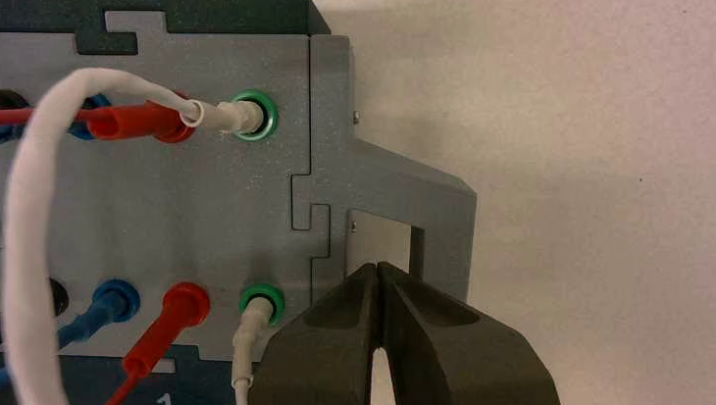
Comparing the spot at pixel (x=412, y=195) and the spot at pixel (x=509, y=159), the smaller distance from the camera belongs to the spot at pixel (x=412, y=195).
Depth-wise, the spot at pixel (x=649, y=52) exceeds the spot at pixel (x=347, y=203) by seven centimetres.
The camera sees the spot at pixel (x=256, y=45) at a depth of eleven centimetres.
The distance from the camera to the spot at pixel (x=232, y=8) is ten centimetres.
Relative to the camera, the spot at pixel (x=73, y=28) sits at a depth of eleven centimetres.
